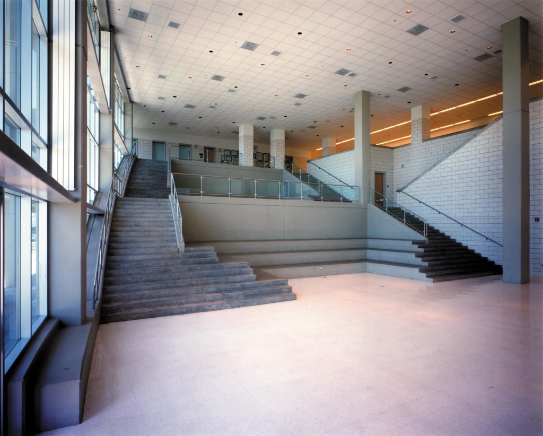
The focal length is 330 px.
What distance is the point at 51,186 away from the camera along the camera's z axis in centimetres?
297

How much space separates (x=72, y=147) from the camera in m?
4.55

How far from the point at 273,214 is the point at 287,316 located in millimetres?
6852

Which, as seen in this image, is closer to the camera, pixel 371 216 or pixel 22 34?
pixel 22 34

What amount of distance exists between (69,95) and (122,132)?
13312 millimetres

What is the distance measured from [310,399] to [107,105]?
1022 cm

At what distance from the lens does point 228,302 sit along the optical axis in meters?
7.11

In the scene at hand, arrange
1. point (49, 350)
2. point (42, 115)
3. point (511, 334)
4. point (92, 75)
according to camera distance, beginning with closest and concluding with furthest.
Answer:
point (49, 350) < point (42, 115) < point (511, 334) < point (92, 75)

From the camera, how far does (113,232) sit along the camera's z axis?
8719mm

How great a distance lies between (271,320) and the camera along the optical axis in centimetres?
619

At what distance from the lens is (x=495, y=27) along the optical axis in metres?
10.2

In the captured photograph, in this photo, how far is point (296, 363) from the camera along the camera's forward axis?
421 centimetres

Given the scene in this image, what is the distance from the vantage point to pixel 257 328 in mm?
5691

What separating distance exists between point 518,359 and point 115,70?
15.3 m

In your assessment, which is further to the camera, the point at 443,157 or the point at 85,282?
the point at 443,157

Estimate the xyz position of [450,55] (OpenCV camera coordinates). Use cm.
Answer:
(646, -585, 1198)

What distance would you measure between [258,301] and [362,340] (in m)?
2.92

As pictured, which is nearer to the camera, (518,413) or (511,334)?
(518,413)

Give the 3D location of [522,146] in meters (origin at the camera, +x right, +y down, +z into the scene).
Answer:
(7.20, -2.06, 9.56)

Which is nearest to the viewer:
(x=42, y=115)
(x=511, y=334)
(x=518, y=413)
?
(x=518, y=413)

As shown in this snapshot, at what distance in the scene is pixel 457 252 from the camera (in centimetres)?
1234

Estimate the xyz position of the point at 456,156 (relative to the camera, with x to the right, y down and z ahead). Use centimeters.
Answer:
(756, -250, 1361)

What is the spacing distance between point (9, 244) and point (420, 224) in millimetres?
14321
